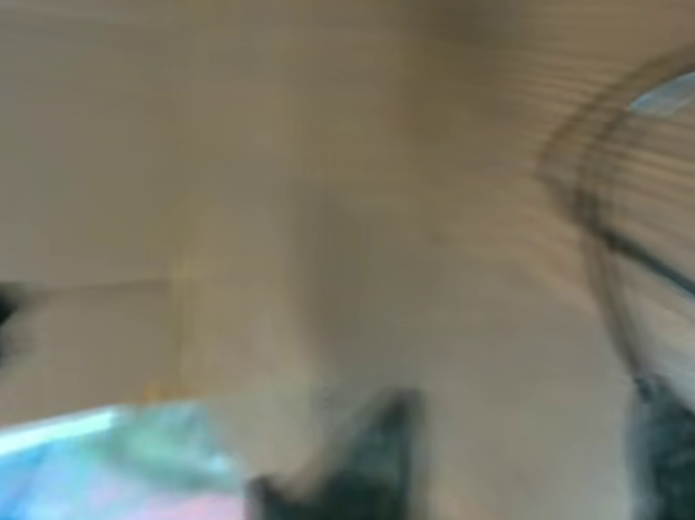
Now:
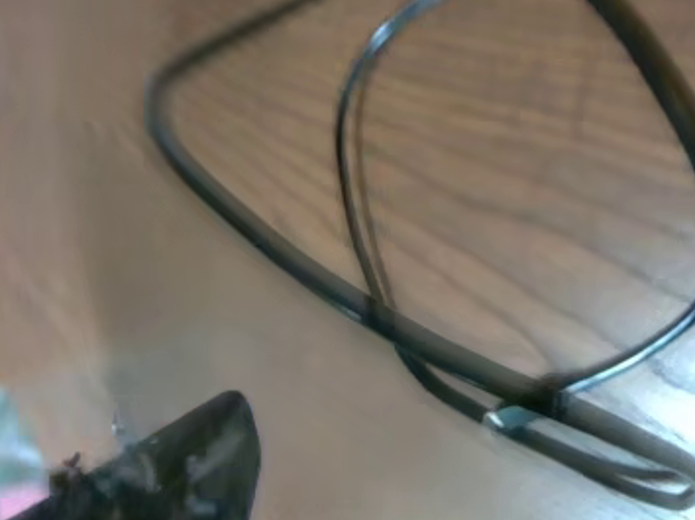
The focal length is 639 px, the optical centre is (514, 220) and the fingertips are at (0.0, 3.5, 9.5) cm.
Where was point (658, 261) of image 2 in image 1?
out of view
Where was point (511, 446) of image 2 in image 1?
out of view
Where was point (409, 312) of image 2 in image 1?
[646, 343]
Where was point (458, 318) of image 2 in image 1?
out of view
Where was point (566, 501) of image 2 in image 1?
out of view
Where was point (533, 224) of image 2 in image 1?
out of view
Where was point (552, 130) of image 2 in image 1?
out of view
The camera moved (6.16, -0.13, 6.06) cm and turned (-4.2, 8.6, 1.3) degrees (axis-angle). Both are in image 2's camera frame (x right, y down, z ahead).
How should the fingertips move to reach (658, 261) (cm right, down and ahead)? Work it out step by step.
Match in image 1: out of view, so can't triangulate
Depth by eye ≈ 18.5 cm
Right of the camera = (x - centre x) · depth / focal length = (658 - 514) · 18.5 / 639 = 4.2 cm
Down from the camera = (y - centre y) · depth / focal length = (261 - 220) · 18.5 / 639 = 1.2 cm
From the fingertips = (right, down, depth) - fingertips = (4.2, 1.2, 18.5) - (0.0, 3.5, 9.5) = (4.2, -2.3, 9.0) cm
If I closed now, would that point be between the fingertips? no
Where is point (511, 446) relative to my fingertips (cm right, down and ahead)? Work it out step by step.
Match in image 1: out of view, so can't triangulate
Depth by eye ≈ 23.2 cm
Right of the camera = (x - centre x) · depth / focal length = (511 - 514) · 23.2 / 639 = -0.1 cm
Down from the camera = (y - centre y) · depth / focal length = (446 - 220) · 23.2 / 639 = 8.2 cm
From the fingertips = (right, down, depth) - fingertips = (-0.1, 8.2, 23.2) - (0.0, 3.5, 9.5) = (-0.1, 4.7, 13.7) cm
If I closed now, would that point be between the fingertips? no
